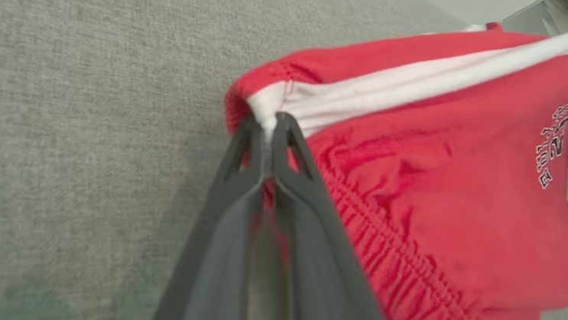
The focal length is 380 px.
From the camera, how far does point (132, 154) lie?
113 millimetres

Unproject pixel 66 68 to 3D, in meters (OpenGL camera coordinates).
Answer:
(-0.067, 0.028, -0.108)

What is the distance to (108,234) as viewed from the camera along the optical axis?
103 mm

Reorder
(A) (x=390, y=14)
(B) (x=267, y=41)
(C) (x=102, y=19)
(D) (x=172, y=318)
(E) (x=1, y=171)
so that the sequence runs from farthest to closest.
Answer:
1. (A) (x=390, y=14)
2. (B) (x=267, y=41)
3. (C) (x=102, y=19)
4. (E) (x=1, y=171)
5. (D) (x=172, y=318)

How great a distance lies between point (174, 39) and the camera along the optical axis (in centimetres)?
13.7

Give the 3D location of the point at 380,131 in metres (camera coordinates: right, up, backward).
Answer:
(0.038, 0.012, -0.151)

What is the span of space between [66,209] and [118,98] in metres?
0.038

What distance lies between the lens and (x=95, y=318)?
0.314 ft

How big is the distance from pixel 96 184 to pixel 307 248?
0.067m

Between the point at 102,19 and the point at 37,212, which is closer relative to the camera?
the point at 37,212

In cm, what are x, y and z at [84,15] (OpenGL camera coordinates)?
(-6.8, 4.9, -11.7)

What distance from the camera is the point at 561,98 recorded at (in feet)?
0.773

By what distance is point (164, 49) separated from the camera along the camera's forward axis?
0.133 metres

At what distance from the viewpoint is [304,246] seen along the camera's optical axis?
2.80 inches

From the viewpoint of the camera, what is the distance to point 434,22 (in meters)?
0.334

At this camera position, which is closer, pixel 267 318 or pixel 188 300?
pixel 188 300

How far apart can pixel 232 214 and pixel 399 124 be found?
10.4cm

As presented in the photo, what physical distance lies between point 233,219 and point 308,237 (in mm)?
15

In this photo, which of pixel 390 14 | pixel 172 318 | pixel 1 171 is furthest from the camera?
pixel 390 14

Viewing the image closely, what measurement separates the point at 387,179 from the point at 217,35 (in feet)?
0.300

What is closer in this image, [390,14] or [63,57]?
[63,57]

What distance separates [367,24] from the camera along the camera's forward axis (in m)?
0.247
